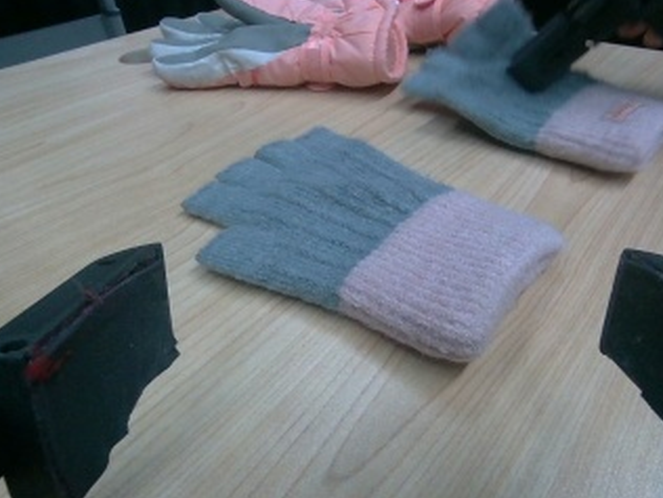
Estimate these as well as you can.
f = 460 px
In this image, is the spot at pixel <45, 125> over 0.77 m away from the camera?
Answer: no
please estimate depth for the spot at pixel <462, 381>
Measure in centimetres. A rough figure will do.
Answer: approx. 14 cm
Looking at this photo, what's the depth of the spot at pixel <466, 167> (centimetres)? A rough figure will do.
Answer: approx. 24 cm
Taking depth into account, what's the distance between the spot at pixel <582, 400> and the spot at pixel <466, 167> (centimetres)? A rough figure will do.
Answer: approx. 14 cm
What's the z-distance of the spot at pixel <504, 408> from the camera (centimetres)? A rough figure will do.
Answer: approx. 14 cm
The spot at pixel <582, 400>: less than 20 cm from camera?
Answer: yes
